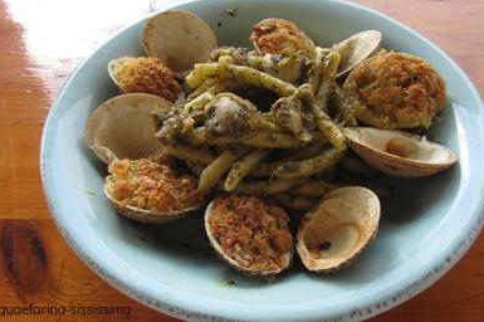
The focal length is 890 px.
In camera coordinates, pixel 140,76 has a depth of 19.2 in.
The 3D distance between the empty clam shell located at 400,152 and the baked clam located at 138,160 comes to 5.4 in.
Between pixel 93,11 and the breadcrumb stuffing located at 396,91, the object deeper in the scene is pixel 93,11.
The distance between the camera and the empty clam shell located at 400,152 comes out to 18.3 in.
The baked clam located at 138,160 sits 18.2 in from the camera.
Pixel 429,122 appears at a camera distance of 18.5 in.
